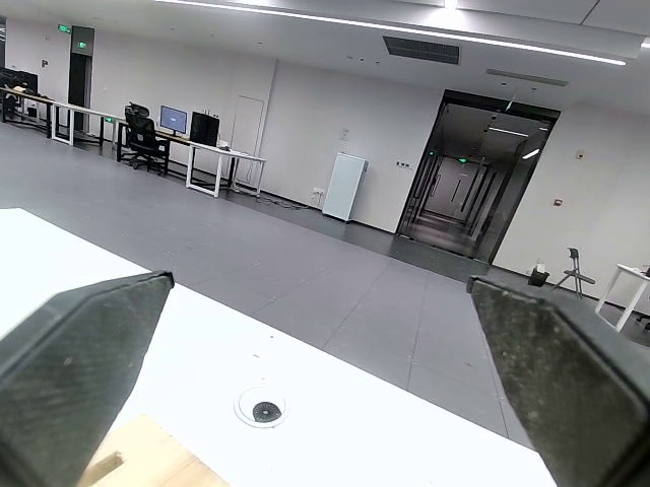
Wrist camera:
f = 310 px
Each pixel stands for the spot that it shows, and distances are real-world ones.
- Can you measure the spot at pixel column 551, row 357 to the spot at pixel column 517, row 289? Tell me briefly.
- ~1.7 cm
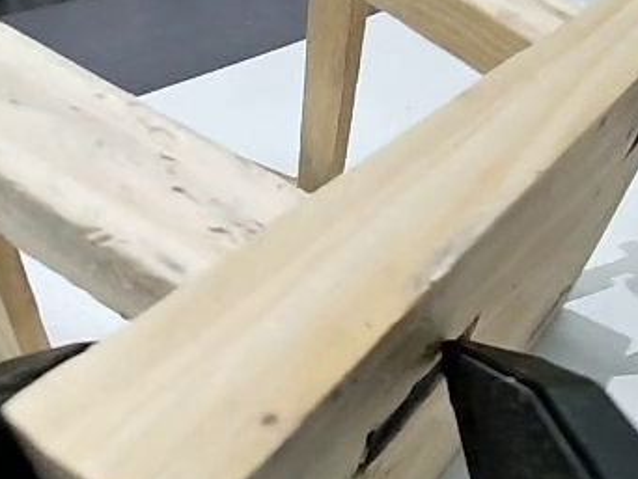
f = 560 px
- Can you measure the spot at pixel column 571, row 328 to the spot at pixel column 504, row 403? Tell me briefly.
- ~21.5 cm
